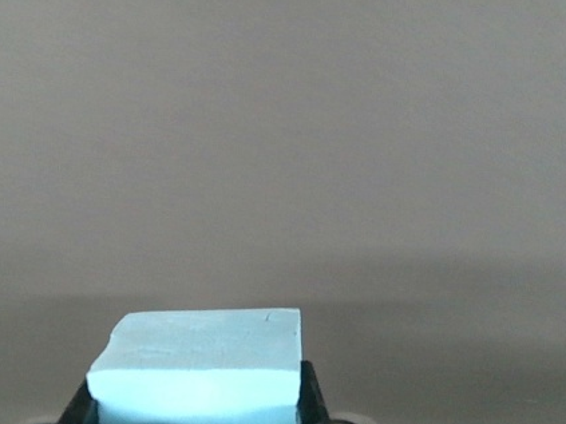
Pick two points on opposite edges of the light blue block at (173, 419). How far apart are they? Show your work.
True size ≈ 5.0 cm
Opposite edges: (101, 419), (296, 419)
Size in the image = 296 − 101 = 195 px
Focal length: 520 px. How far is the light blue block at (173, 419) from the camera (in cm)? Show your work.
Distance from the camera = focal length × true size ÷ size in the image = 520 × 5.0 ÷ 195 = 13.3 cm
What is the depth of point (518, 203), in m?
0.314
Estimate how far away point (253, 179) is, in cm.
31.2
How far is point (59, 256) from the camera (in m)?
0.319
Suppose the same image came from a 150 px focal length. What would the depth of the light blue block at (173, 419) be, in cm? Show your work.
Distance from the camera = focal length × true size ÷ size in the image = 150 × 5.0 ÷ 195 = 3.8 cm
